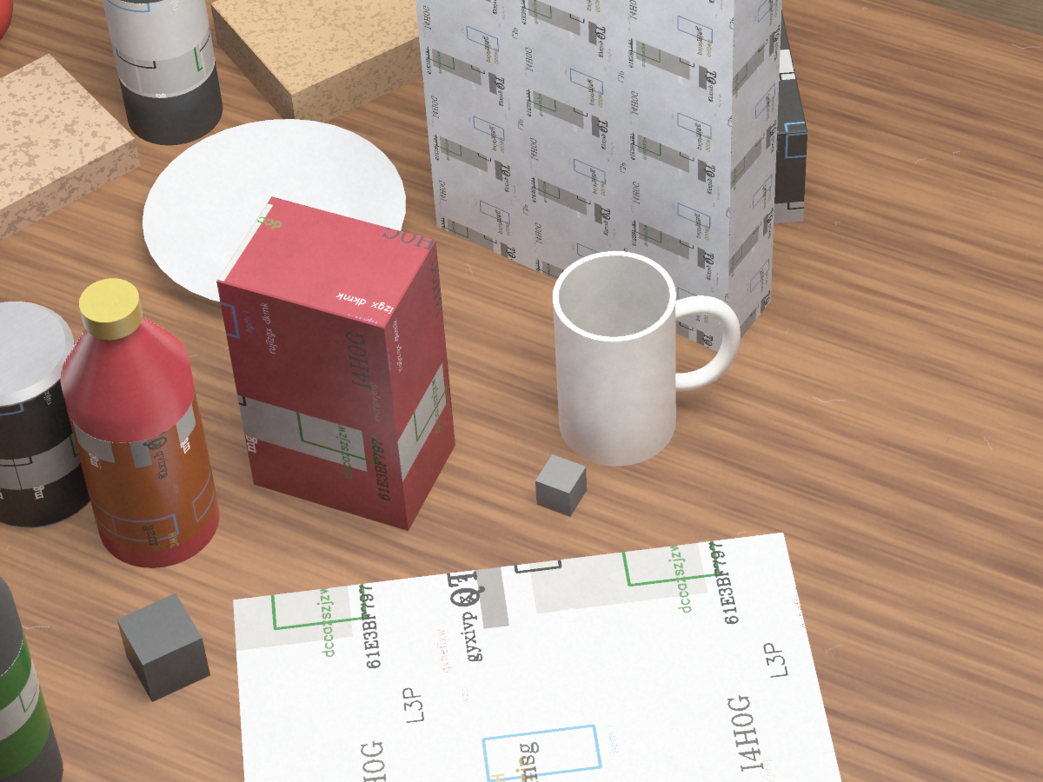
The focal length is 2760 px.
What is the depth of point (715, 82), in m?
1.417
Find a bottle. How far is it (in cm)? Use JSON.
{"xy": [138, 432], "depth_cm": 140.3}
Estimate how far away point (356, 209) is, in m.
1.650
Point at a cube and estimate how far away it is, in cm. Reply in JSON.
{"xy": [561, 485], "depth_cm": 148.6}
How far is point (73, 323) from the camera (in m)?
1.607
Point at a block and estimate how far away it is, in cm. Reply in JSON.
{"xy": [163, 647], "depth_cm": 141.0}
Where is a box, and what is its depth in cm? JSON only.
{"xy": [321, 51], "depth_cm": 170.1}
